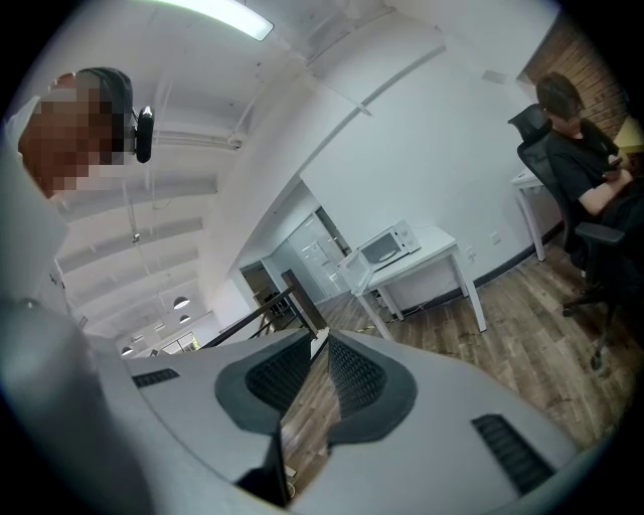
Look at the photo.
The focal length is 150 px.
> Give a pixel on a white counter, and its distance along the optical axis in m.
(441,240), 0.87 m
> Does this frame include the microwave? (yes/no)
Yes
